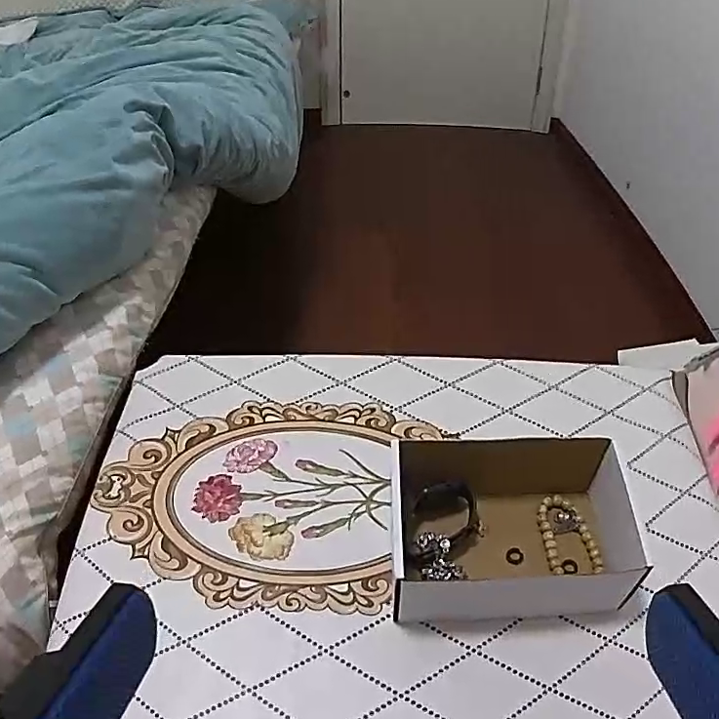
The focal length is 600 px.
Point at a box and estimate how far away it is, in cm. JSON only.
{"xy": [514, 474], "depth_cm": 47.7}
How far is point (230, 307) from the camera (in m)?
1.35
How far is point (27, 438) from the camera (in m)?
0.48
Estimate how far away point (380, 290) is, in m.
1.42
